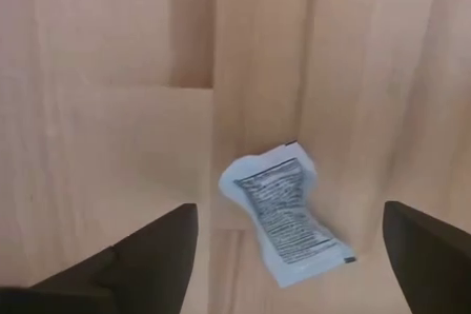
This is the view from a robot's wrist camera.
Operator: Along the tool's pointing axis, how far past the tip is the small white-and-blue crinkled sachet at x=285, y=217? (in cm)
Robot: 1 centimetre.
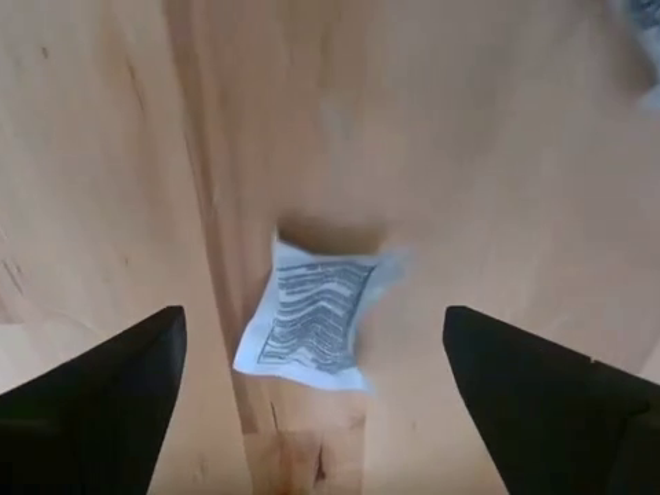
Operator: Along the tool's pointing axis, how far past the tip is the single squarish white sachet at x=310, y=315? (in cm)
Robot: 2 centimetres.
